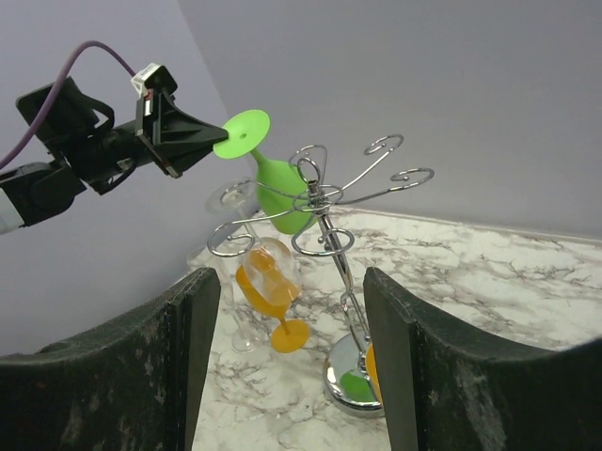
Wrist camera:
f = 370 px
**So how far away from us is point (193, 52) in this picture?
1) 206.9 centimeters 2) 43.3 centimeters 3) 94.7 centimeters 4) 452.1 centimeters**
3)

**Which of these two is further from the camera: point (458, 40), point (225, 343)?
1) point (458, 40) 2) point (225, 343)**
2)

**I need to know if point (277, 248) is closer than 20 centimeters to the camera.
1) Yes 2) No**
2)

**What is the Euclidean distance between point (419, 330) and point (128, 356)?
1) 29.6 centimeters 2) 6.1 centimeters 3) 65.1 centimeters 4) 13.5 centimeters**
2)

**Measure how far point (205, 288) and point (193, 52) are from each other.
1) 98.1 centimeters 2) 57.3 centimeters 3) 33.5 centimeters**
1)

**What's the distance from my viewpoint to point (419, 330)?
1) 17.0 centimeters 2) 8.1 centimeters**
2)

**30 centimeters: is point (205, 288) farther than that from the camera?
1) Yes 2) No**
2)

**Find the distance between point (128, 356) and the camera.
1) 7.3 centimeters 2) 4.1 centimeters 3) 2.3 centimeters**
1)

